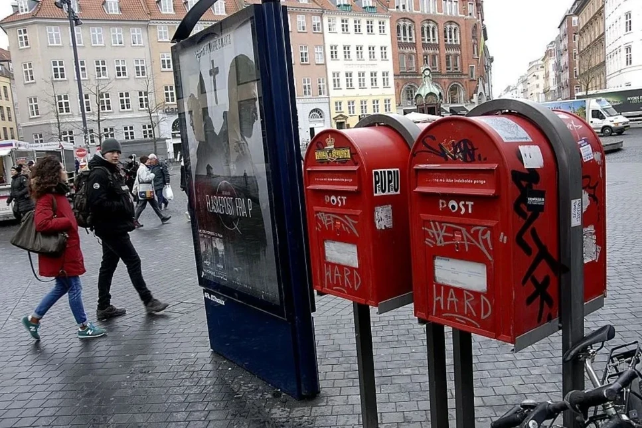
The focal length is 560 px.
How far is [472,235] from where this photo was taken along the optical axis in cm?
240

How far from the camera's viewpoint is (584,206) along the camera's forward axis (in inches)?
103

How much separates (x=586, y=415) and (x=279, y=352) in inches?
93.5

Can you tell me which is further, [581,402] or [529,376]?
[529,376]

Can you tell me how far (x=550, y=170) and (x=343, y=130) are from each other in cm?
117

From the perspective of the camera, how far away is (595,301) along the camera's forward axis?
283 cm

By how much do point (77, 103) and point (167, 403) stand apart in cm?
5294

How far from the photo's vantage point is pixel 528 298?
2.38m

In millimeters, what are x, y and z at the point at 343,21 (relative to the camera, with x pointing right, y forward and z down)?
(2537, 62594, -21642)

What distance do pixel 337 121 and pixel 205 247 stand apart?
58955 millimetres

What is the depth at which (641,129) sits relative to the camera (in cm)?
3638

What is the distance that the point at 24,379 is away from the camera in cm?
476

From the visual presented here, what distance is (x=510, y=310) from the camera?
2.34m

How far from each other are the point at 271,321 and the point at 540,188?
2.34m

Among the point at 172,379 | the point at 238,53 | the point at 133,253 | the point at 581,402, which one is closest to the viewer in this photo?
the point at 581,402

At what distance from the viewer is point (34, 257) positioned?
36.4 feet

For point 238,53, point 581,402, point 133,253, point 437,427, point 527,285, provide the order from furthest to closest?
point 133,253
point 238,53
point 437,427
point 527,285
point 581,402

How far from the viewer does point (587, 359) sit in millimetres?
2396

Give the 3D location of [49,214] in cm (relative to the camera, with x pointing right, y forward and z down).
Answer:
(-262, 537, 1)

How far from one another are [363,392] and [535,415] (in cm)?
160

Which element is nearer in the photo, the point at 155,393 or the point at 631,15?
the point at 155,393

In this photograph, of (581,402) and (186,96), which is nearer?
(581,402)

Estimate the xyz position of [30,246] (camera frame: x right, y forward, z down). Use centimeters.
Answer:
(-278, 534, 31)
